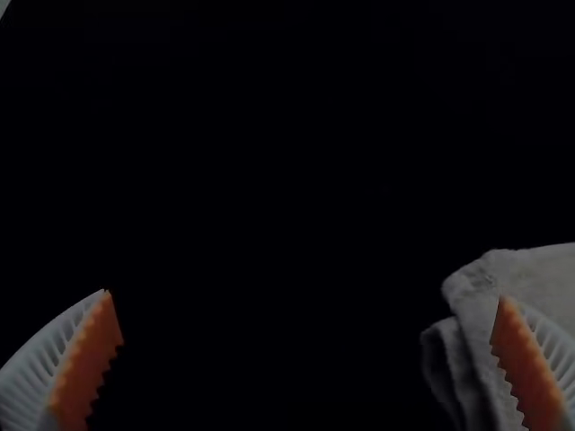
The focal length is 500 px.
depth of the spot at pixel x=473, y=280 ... 216 mm
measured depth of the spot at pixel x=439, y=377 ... 193 mm
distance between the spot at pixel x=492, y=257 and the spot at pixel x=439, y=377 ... 65 mm
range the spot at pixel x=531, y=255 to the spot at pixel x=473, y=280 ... 34 mm
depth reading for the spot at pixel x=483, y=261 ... 221 mm
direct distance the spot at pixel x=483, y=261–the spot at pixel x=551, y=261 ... 37 mm
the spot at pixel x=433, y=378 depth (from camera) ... 194 mm
